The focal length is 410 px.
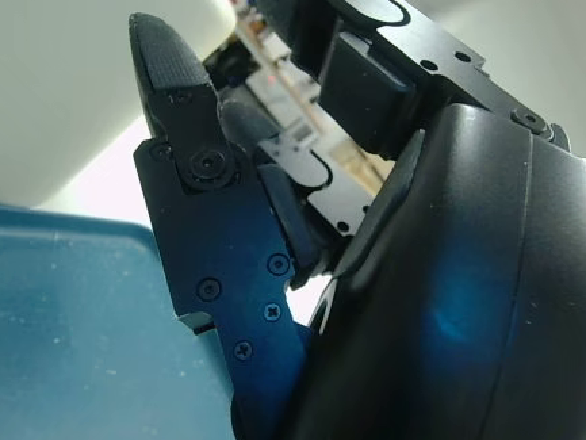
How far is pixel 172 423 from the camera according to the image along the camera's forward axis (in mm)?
227

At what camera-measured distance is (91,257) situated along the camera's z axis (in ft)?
0.83

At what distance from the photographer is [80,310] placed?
0.741 ft

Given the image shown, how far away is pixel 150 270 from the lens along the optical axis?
28.5 cm

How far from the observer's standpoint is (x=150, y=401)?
0.23 m

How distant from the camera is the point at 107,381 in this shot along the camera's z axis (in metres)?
0.21

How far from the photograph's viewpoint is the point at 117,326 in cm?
23.7

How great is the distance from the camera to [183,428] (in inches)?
9.04

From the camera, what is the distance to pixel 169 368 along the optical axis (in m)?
0.25
